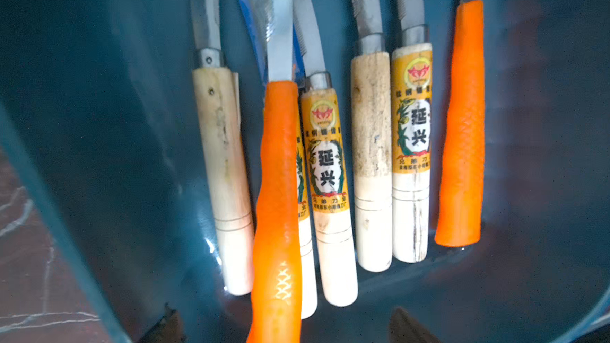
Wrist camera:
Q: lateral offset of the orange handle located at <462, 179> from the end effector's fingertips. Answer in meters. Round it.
Right: 0.12 m
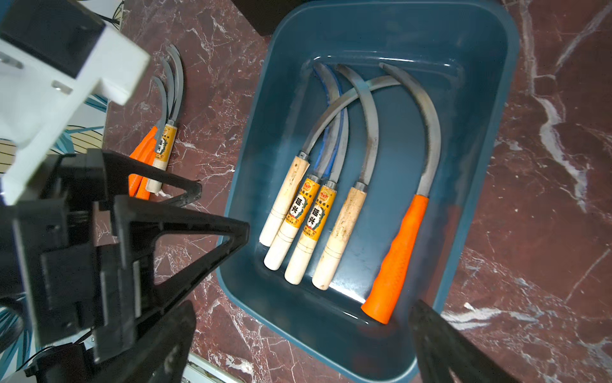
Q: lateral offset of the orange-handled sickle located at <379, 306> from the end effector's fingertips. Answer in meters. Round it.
Right: 0.09 m
